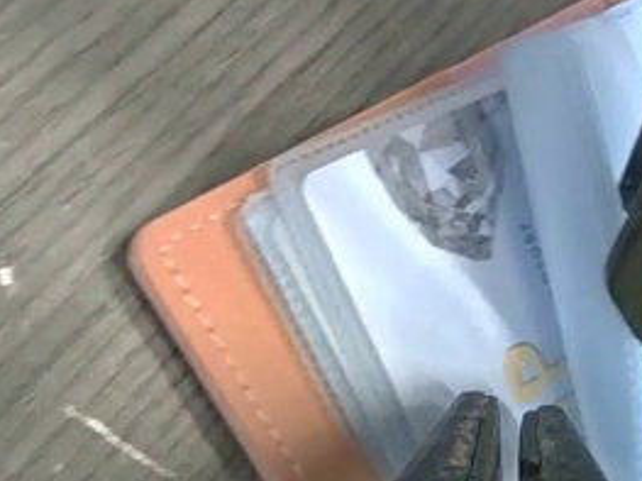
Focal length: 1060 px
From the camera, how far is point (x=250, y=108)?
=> The depth is 158mm.
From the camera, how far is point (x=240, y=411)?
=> The depth is 142mm.
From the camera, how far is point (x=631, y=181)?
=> The depth is 144mm.
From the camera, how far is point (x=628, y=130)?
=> The depth is 171mm.
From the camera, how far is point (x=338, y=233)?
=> The depth is 147mm.
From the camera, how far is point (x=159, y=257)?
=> The depth is 143mm.
